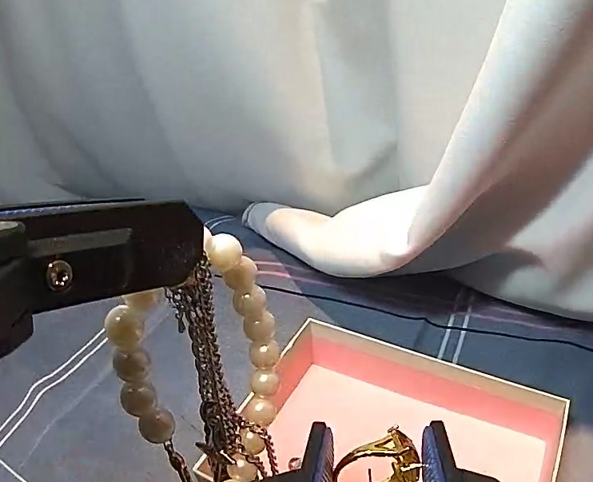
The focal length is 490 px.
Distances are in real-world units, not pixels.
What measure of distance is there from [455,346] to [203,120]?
1.058 ft

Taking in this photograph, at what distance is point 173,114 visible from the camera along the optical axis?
18.97 inches

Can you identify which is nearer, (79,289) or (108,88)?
(79,289)

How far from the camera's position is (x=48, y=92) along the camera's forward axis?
50.9 cm

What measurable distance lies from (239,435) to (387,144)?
1.240 feet

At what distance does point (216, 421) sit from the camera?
13.0 centimetres

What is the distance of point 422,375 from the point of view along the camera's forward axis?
33.4 cm

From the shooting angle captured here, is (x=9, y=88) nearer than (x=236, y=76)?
No

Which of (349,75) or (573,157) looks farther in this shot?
(349,75)

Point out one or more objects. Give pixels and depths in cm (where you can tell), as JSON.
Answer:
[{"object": "gold ring", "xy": [375, 472]}, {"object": "pearl strand", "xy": [260, 344]}, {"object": "open pink-lined box", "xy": [556, 432], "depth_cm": 27.5}]

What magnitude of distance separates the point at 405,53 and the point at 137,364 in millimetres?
293

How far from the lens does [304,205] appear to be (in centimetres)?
53.2

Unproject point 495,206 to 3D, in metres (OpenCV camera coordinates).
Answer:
(0.128, -0.025, 0.303)

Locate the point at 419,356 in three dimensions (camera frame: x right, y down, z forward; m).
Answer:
(0.085, 0.080, 0.326)

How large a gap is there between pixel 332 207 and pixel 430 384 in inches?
9.31

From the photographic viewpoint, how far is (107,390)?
38.4 cm

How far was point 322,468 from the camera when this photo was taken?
9.8 centimetres

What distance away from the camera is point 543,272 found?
1.057 feet
